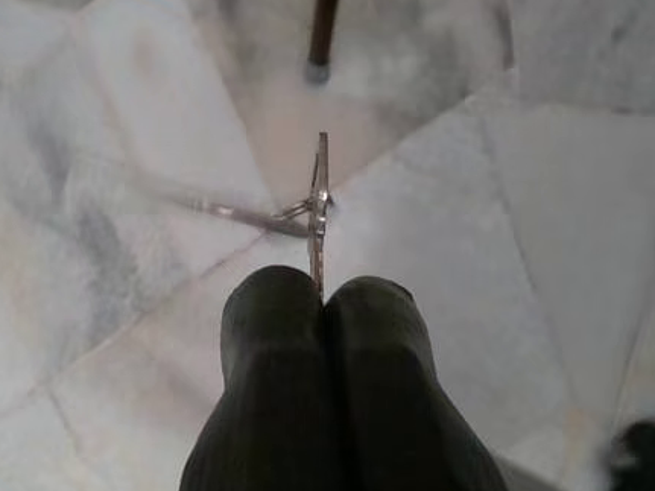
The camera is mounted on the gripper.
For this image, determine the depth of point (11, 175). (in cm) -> 62.2 cm.
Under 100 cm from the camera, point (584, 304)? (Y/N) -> Y.
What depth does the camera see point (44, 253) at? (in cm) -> 61.7 cm.
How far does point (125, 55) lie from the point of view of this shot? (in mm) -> 644 mm.
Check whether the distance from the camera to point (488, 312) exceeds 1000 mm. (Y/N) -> N.
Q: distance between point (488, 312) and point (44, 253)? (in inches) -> 18.3 in.
